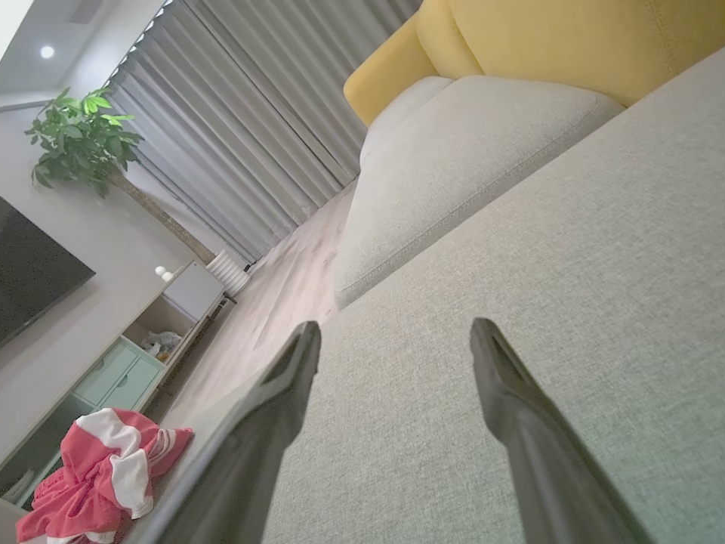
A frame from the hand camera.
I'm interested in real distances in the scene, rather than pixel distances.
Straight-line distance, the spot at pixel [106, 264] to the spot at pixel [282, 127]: 186 centimetres.
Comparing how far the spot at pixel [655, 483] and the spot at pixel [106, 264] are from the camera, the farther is the spot at pixel [106, 264].
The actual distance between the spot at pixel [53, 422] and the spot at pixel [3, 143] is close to 213 centimetres.
